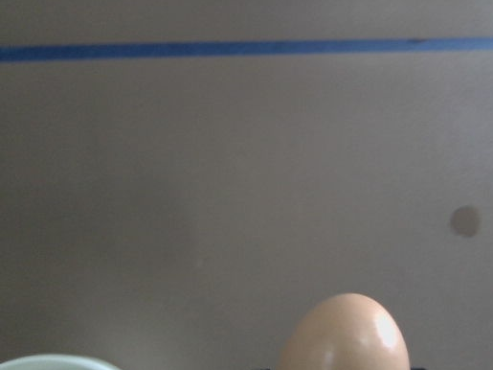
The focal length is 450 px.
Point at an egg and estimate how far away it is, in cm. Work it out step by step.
Location: (347, 340)
Opposite edges: (290, 337), (402, 337)
Apparent size = 402 - 290 = 112 px
True size ~ 4.0 cm
Distance from the camera = focal length * true size / apparent size = 450 * 4.0 / 112 = 16.1 cm
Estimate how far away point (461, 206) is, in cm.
31.2
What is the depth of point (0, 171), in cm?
25.8
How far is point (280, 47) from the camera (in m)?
0.304
